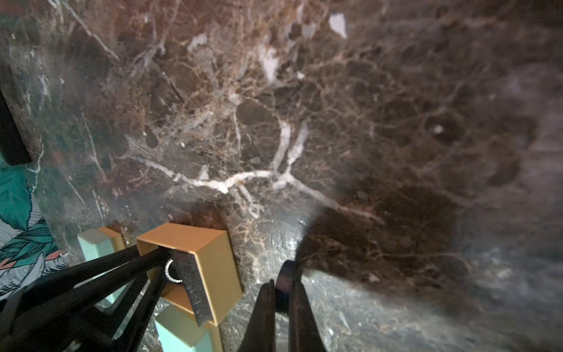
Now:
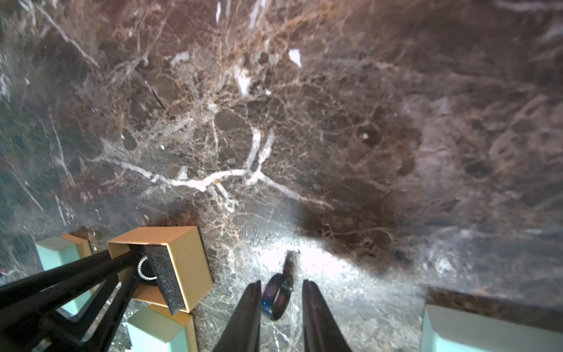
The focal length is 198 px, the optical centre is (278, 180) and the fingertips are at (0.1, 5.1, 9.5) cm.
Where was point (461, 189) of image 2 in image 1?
out of view
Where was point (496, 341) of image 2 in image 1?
out of view
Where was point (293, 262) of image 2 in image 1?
[328, 281]
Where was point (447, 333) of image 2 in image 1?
out of view
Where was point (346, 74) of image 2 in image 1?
[414, 41]
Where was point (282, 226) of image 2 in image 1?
[315, 239]
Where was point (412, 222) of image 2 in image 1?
[506, 250]
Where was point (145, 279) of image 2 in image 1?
[172, 281]
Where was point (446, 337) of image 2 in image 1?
out of view
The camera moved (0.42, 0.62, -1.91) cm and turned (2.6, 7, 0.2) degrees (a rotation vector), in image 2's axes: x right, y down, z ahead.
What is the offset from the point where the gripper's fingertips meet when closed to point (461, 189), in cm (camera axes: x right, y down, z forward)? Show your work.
Same point in image 1: out of view, so can't triangulate
Depth ≈ 8.0 cm
Right of the camera = (x − centre x) × depth / focal length = (461 − 278) × 8.0 / 198 = 7.4 cm
Down from the camera = (y − centre y) × depth / focal length = (189 − 180) × 8.0 / 198 = 0.4 cm
Offset = (right, down, depth) − fingertips = (7.4, 0.4, 8.0) − (0.1, 5.1, 9.5) = (7.3, -4.7, -1.5) cm
Would closing now pinch that exact spot? no
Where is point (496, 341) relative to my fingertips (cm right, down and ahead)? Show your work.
Same point in image 1: out of view, so can't triangulate
Depth ≈ 7.7 cm
Right of the camera ≈ 8.6 cm
Down from the camera ≈ 5.9 cm
Offset = (right, down, depth) − fingertips = (8.6, 5.9, 7.7) − (0.1, 5.1, 9.5) = (8.5, 0.8, -1.8) cm
Would closing now pinch that exact spot? no
